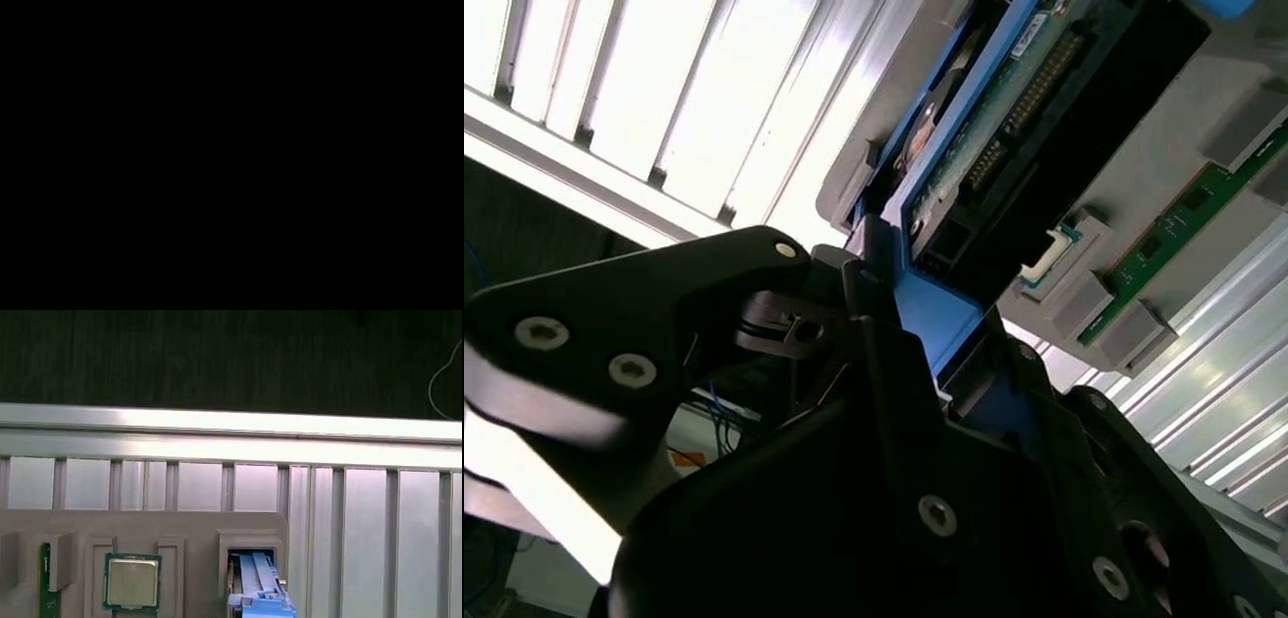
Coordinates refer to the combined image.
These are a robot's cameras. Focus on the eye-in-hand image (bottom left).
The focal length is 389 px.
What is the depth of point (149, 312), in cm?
109.7
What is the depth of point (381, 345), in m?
1.12
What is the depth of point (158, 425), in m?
0.28
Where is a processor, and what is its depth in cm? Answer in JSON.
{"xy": [131, 582], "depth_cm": 25.1}
